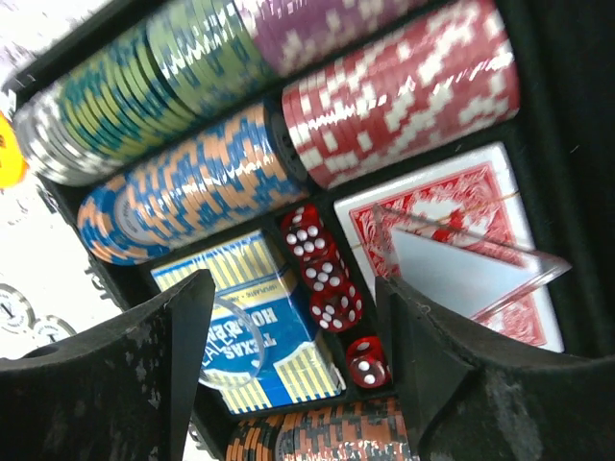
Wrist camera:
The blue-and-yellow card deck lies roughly 3.0 centimeters from the fingertips.
